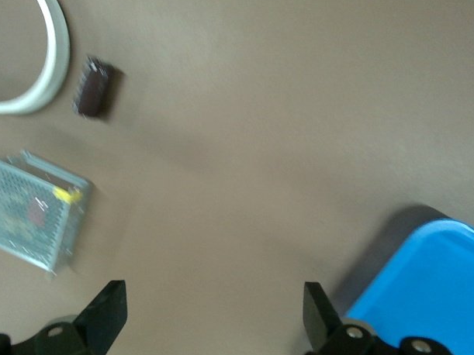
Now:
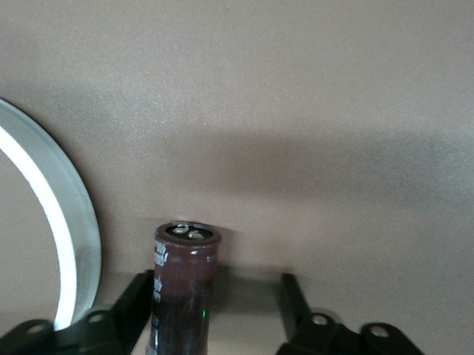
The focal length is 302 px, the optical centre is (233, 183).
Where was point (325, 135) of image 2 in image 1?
[169, 40]
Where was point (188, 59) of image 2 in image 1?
out of view
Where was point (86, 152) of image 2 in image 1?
[71, 15]
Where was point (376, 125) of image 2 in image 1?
[190, 43]
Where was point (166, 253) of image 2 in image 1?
[88, 62]
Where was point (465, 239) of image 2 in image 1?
[213, 104]
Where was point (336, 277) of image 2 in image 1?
[160, 105]
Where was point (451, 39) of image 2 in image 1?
[225, 16]
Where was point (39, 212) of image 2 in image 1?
[44, 37]
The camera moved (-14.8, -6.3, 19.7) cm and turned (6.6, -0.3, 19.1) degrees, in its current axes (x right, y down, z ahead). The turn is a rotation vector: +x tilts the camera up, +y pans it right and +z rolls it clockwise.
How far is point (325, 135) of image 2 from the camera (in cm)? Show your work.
In image 1: (169, 40)
Lens distortion: small
Without the rotation = (169, 40) rotated by (-6.6, 0.3, -19.1) degrees = (137, 107)
Disparity in x = 137 - 325 = -188 px
Pixels from centre = 137 - 233 = -96 px
Depth = (focal length * move right - pixels from centre * move ahead) / disparity = (302 * (-14.8) - (-96) * 19.7) / (-188) = (-4469.6 - (-1891.2)) / (-188) = -2578.4 / (-188) = 13.7 cm
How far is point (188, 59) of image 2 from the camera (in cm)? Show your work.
In image 1: out of view, so can't triangulate
Depth by eye ≈ 13.6 cm
